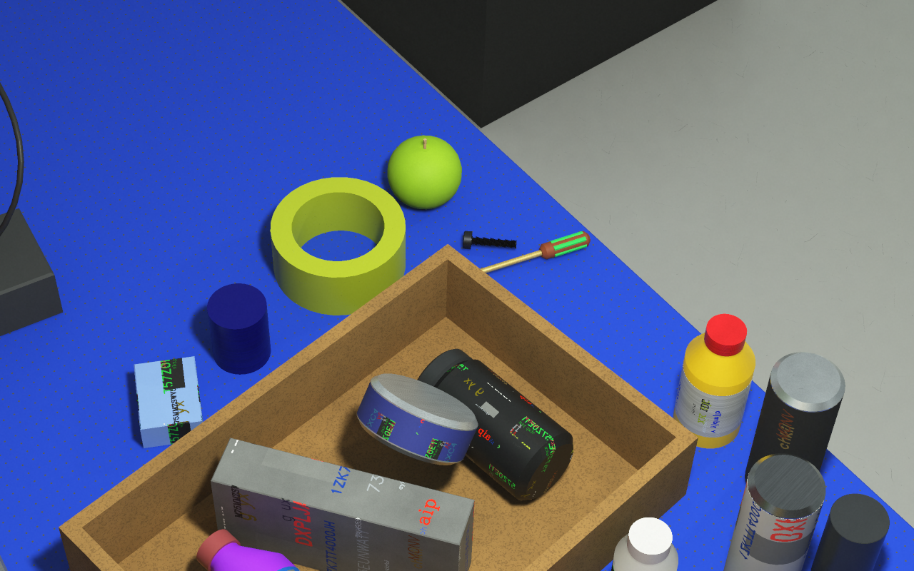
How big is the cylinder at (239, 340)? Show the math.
Actual size ≈ 7.4 cm
Edge pixels: (234, 283), (243, 374)
Apparent size = √((243 − 234)² + (374 − 283)²) = 91 px
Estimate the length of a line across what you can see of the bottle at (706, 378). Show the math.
Actual size ≈ 5.2 cm
Edge pixels: (681, 373), (749, 388)
Apparent size = √((749 − 681)² + (388 − 373)²) = 70 px
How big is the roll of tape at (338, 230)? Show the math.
Actual size ≈ 12.0 cm
Edge pixels: (338, 177), (338, 315)
Apparent size = 315 − 177 = 138 px
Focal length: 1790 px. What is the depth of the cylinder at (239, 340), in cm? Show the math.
Distance from the camera = focal length × actual size / apparent size = 1790 × 7.4 / 91 = 145.6 cm
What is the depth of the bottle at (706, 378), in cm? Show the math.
Distance from the camera = focal length × actual size / apparent size = 1790 × 5.2 / 70 = 133.0 cm
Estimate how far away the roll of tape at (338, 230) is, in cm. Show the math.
Distance from the camera = focal length × actual size / apparent size = 1790 × 12.0 / 138 = 155.7 cm
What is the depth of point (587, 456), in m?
1.383
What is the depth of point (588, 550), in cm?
127.4
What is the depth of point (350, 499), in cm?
125.2
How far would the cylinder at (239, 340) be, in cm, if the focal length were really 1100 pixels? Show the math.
Distance from the camera = focal length × actual size / apparent size = 1100 × 7.4 / 91 = 89.5 cm
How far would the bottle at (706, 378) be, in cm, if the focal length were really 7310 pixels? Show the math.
Distance from the camera = focal length × actual size / apparent size = 7310 × 5.2 / 70 = 543.0 cm
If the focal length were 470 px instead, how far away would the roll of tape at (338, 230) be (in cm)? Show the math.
Distance from the camera = focal length × actual size / apparent size = 470 × 12.0 / 138 = 40.9 cm
